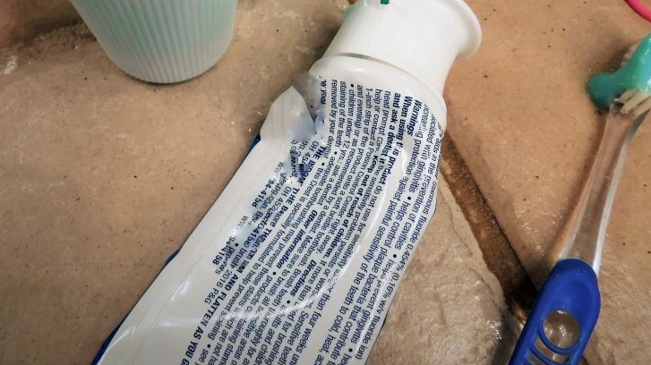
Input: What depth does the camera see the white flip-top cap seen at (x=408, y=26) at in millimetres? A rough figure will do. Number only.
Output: 241
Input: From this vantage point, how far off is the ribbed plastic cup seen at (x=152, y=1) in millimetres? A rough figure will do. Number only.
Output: 215
